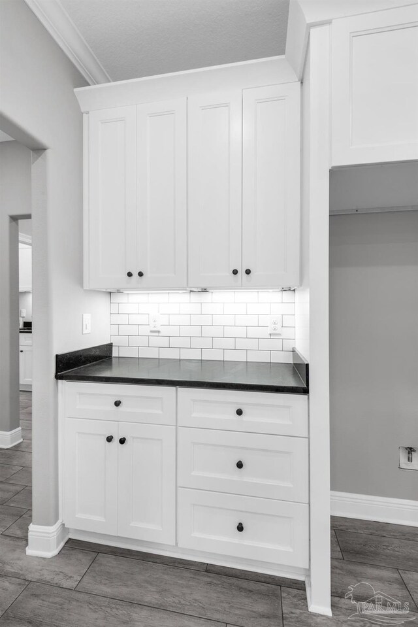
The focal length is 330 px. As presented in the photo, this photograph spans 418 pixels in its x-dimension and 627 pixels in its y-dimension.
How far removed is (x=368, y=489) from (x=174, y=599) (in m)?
1.34

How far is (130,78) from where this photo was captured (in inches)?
90.5

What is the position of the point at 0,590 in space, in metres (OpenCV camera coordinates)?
(-0.99, 1.31, 1.55)

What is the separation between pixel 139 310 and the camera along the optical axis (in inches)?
95.8

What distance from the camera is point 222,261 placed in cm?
192

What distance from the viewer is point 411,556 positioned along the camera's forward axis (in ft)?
5.78

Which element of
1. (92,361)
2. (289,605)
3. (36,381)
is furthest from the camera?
(92,361)

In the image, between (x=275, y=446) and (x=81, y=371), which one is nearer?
(x=275, y=446)

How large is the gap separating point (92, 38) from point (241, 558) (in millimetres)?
2990

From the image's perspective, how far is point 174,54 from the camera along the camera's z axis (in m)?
2.05

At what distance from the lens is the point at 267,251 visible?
185cm

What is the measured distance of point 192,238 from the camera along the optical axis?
1.95m

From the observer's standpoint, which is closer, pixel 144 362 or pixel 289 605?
pixel 289 605

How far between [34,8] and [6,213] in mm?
1938

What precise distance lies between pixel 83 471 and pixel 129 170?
180 centimetres

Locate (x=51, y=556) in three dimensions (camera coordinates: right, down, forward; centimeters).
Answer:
(-86, 132, 178)

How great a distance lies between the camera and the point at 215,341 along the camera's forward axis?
7.59 ft

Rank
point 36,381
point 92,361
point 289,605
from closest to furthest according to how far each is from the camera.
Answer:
point 289,605 < point 36,381 < point 92,361

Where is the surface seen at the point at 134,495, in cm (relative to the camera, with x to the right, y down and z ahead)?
(-40, 98, 176)

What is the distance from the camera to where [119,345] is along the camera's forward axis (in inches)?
97.7

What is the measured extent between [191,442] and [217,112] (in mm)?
1851

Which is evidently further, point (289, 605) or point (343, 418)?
point (343, 418)

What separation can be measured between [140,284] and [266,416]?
1076 millimetres
